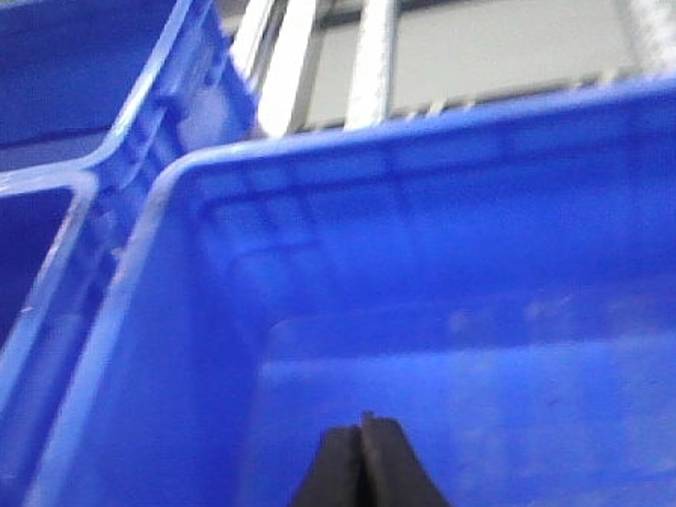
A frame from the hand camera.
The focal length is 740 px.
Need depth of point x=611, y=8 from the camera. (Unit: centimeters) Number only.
91.0
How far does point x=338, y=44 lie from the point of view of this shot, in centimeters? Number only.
96.7
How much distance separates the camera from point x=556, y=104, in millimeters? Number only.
415
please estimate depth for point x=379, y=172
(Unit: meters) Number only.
0.458
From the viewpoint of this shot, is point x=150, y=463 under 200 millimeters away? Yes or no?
No.
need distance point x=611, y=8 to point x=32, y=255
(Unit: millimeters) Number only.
725
